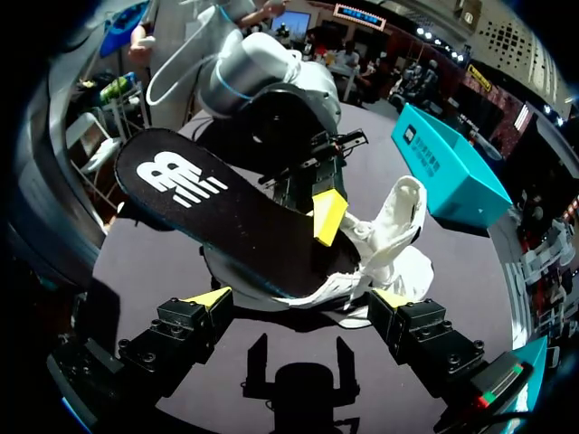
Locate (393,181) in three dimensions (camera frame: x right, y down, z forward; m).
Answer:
(0.219, -0.098, 0.410)

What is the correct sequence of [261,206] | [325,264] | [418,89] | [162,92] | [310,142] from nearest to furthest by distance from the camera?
[261,206], [325,264], [310,142], [162,92], [418,89]

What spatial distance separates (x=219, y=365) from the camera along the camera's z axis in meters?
0.156

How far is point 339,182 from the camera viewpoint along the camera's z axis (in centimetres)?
16.1

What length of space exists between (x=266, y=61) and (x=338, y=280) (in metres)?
0.291

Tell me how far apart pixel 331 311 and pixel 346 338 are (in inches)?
2.01

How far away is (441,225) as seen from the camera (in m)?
0.358

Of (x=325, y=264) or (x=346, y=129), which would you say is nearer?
(x=325, y=264)

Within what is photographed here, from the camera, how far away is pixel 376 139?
52.6cm

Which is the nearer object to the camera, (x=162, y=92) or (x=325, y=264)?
(x=325, y=264)

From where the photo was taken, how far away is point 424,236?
1.073 feet

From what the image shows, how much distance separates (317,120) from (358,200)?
207mm

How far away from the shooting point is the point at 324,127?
0.176 meters

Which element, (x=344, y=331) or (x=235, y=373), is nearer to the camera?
(x=235, y=373)

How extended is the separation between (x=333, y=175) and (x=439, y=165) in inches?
14.00

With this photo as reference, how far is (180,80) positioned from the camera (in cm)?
50.6

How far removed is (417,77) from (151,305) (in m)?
5.003

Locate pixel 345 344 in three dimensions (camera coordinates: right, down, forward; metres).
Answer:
(0.053, 0.151, 0.198)

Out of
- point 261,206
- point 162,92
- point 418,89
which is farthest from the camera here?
point 418,89

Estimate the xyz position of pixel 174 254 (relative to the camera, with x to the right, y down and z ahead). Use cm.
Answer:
(-17.9, 4.5, 22.1)

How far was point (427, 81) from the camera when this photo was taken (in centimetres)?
246.6

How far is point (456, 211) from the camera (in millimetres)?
340

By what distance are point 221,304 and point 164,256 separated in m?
0.198
